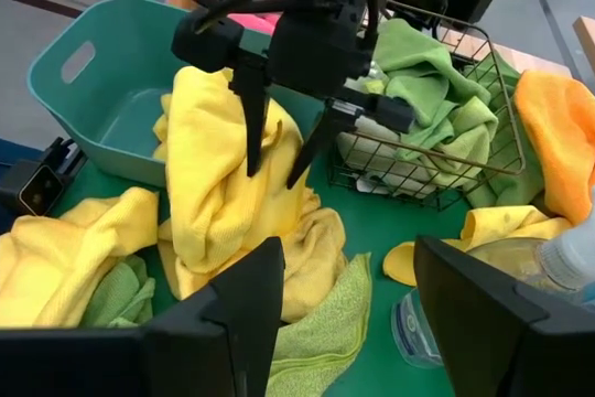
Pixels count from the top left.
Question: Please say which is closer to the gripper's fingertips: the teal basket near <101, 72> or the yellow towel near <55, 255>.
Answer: the yellow towel

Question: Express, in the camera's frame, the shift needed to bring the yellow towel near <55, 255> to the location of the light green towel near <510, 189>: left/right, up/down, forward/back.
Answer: right 50.1cm, up 6.4cm, forward 14.8cm

